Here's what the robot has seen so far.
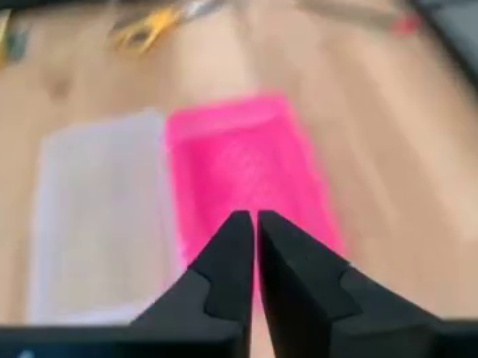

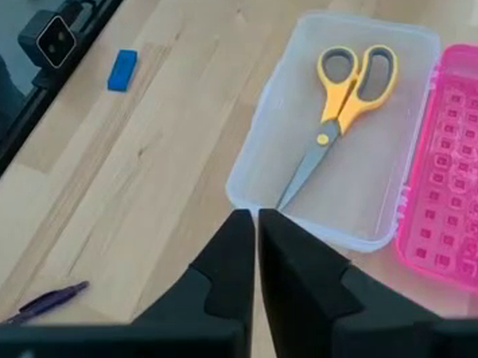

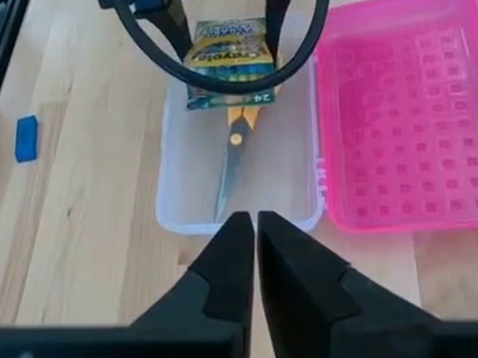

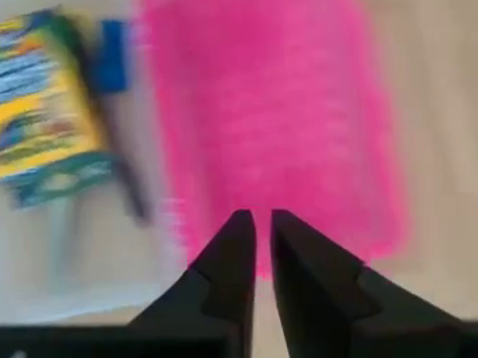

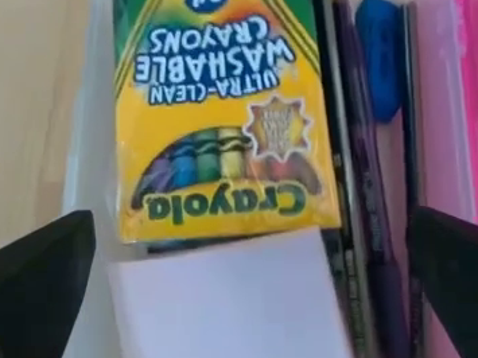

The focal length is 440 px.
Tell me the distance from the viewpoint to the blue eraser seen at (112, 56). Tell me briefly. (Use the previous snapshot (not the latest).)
About 30 cm from the camera.
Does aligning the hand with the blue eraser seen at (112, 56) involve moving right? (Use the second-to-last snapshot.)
no
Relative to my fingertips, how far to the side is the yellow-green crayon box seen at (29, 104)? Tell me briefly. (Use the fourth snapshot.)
13 cm left, more or less.
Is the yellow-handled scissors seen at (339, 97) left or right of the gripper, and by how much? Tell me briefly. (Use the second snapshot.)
Around 10 cm right.
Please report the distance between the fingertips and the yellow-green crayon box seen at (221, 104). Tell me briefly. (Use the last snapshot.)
About 5 cm.
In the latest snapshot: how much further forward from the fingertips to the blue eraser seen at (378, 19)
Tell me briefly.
About 9 cm.
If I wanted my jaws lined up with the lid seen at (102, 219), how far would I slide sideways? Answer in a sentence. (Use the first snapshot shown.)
It comes to 13 cm left.
